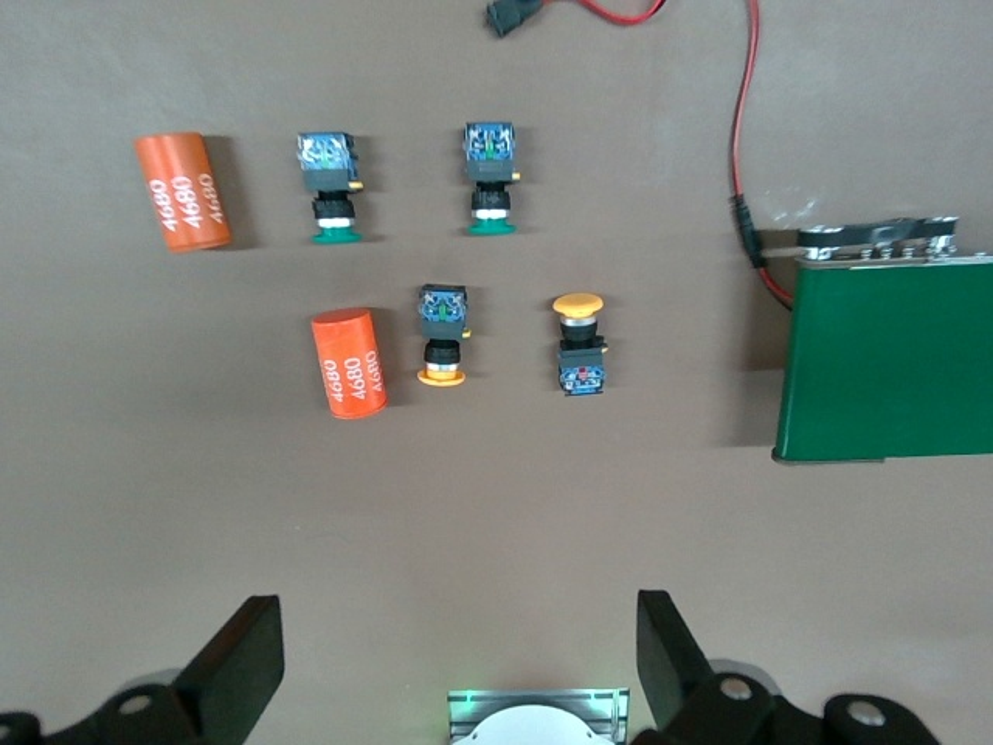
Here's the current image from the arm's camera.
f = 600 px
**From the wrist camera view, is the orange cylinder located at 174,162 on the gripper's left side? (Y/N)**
Y

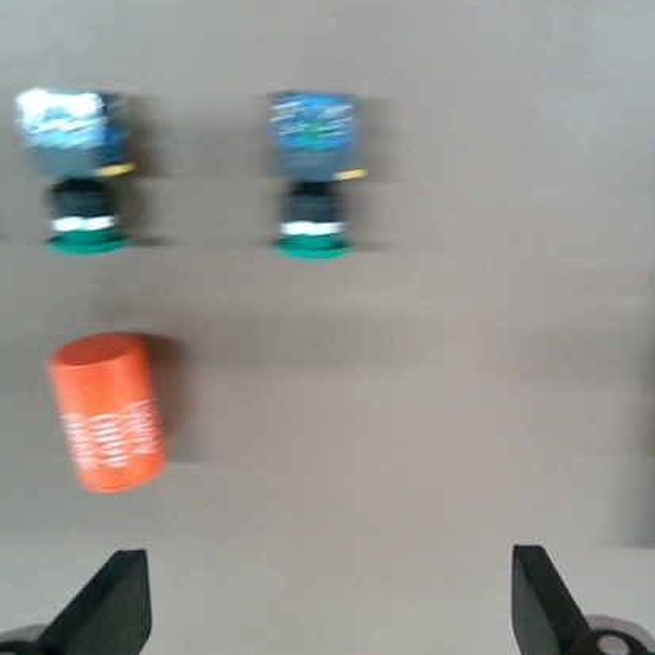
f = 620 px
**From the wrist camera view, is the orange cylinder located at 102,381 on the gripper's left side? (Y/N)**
Y

